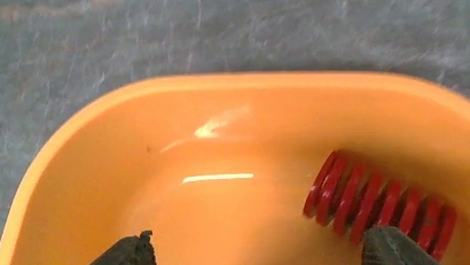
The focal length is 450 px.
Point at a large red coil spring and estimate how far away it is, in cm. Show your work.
Pixel: (352, 194)
Edges: (315, 179), (446, 246)
Size in pixels = √((446 - 315)² + (246 - 179)²) = 147 px
Physical size ≈ 5.0 cm
Depth = focal length × physical size / size in pixels = 450 × 5.0 / 147 = 15.3 cm
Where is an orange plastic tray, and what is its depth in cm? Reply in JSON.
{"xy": [204, 161], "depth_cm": 19.1}
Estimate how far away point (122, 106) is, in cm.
15.0
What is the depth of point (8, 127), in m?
0.229
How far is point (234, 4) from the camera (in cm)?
24.2
